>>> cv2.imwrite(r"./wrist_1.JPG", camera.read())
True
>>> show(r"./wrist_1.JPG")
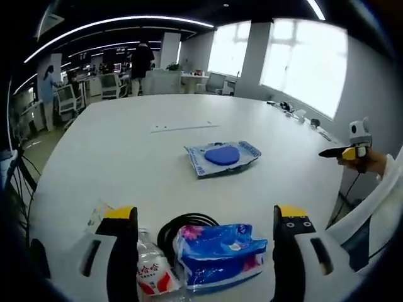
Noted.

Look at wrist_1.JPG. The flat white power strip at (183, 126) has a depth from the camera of 52 centimeters.
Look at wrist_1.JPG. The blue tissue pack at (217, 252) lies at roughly 14 centimeters from the camera.
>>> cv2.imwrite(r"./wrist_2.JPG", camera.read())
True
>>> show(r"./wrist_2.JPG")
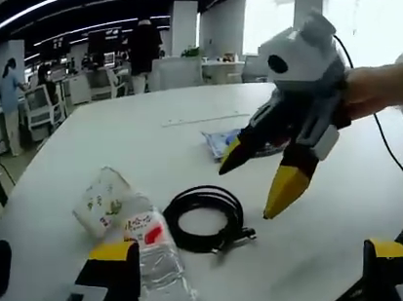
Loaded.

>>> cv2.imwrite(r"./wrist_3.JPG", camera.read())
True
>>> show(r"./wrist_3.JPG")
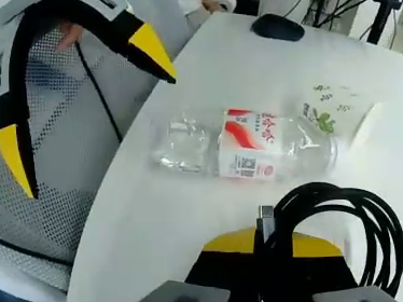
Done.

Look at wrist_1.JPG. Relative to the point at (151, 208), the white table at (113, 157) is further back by 9 centimeters.
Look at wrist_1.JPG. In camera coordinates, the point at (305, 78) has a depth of 158 centimeters.
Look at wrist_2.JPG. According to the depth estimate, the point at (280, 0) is 289 centimeters from the camera.
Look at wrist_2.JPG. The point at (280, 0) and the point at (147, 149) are 398 centimeters apart.
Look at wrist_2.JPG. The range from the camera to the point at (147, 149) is 48 centimeters.
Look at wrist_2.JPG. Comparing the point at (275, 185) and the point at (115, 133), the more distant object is the point at (115, 133).
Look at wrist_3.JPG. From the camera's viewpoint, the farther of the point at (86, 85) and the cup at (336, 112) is the point at (86, 85).
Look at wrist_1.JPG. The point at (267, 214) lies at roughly 25 centimeters from the camera.
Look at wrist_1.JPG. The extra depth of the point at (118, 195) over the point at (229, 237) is 5 centimeters.
